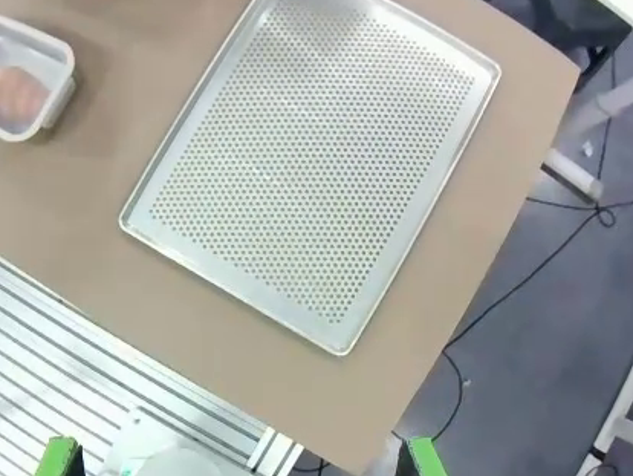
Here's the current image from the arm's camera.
<question>Is the perforated metal tray small enough across to fit a 0.66 m opening?</question>
<answer>Yes</answer>
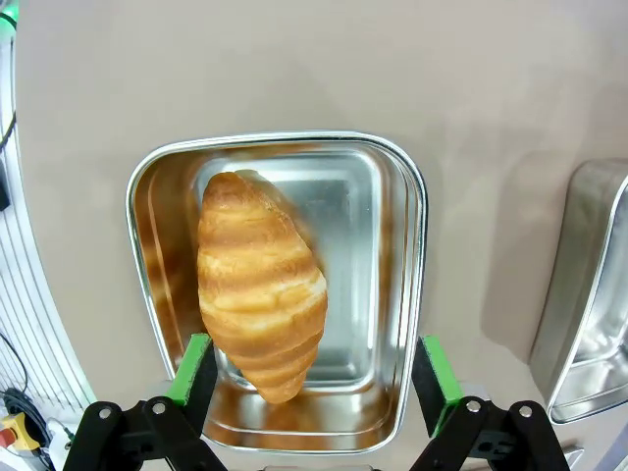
<question>Is the bread small enough across to fit a 0.1 m opening?</question>
<answer>Yes</answer>
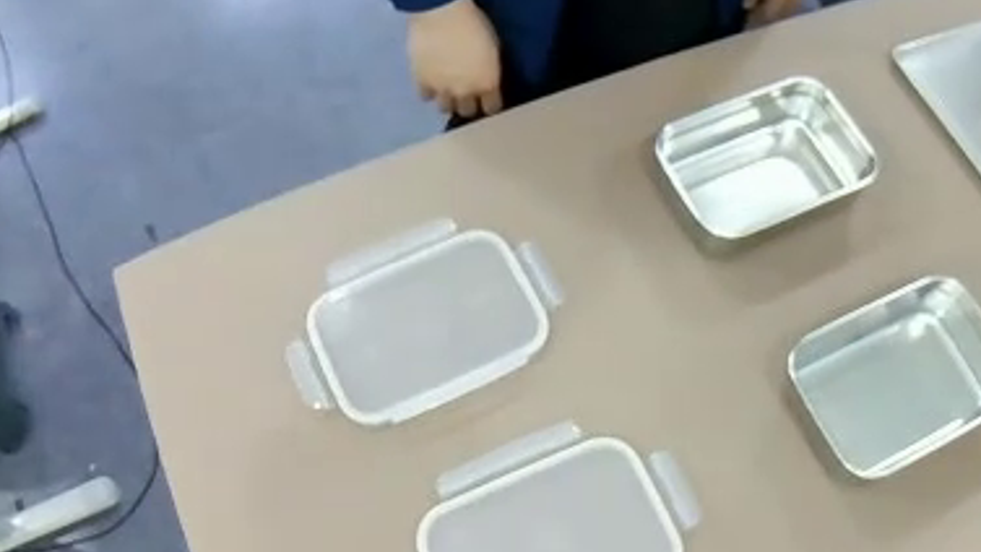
<question>Is the lids small enough across to fit a 0.3 m opening?</question>
<answer>Yes</answer>
